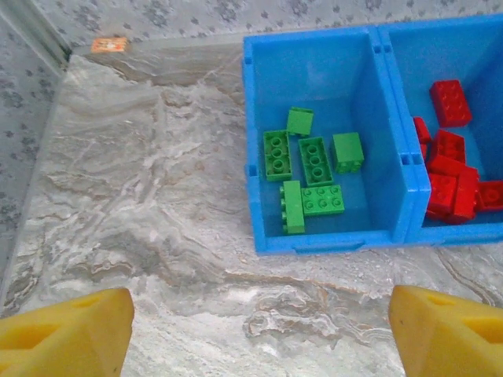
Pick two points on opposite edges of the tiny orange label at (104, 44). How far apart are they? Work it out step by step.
Real size ≈ 6.8 cm
Edge pixels: (90, 45), (128, 44)
Apparent size = √((128 - 90)² + (45 - 44)²) = 38 px
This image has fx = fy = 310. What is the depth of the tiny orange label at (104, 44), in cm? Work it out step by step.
Distance = focal length × real size / apparent size = 310 × 6.8 / 38 = 55.5 cm
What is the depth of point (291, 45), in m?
0.353
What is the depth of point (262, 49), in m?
0.357
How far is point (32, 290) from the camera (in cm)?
37.8
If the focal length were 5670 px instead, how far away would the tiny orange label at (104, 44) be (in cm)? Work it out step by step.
Distance = focal length × real size / apparent size = 5670 × 6.8 / 38 = 1014.6 cm
